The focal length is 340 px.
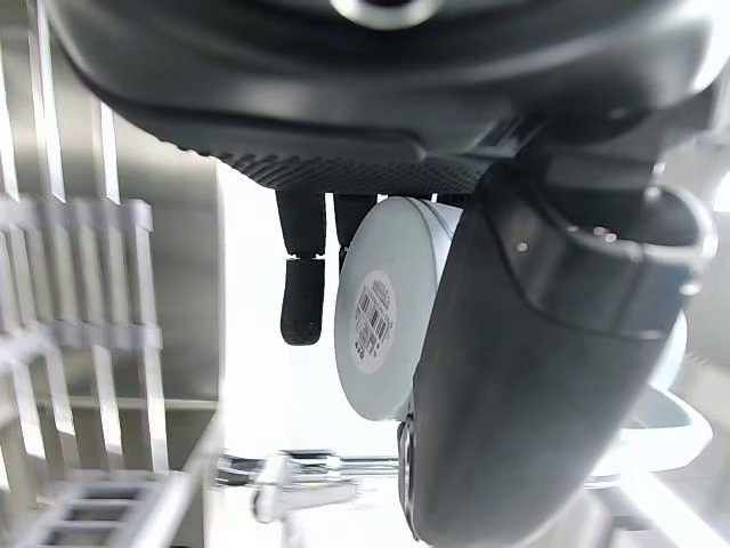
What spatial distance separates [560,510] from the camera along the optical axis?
2.41 inches

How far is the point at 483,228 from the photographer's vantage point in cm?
5.1

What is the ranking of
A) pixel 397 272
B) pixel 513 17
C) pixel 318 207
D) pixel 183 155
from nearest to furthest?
pixel 513 17 < pixel 397 272 < pixel 318 207 < pixel 183 155

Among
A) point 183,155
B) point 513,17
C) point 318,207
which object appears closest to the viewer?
point 513,17

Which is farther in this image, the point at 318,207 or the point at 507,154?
the point at 318,207

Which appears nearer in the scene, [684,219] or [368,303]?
[684,219]

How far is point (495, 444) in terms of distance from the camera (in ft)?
0.182

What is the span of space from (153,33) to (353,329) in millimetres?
86

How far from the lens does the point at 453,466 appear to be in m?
0.061

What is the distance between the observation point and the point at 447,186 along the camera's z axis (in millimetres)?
84

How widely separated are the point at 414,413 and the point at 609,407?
35 mm

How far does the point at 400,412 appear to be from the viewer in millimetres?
91

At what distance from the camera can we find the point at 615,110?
0.144ft

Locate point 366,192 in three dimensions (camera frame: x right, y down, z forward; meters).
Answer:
(-0.004, -0.028, 0.095)

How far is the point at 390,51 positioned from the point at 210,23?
20 mm

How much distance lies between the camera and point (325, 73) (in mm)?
41

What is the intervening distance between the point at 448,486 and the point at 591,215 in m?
0.051

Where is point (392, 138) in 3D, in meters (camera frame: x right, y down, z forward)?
(0.002, -0.023, 0.050)

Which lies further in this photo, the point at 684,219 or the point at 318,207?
the point at 318,207

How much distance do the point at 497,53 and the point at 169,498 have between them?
335 millimetres

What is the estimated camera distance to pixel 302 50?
39 mm

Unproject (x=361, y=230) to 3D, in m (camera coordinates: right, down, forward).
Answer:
(-0.007, -0.021, 0.116)
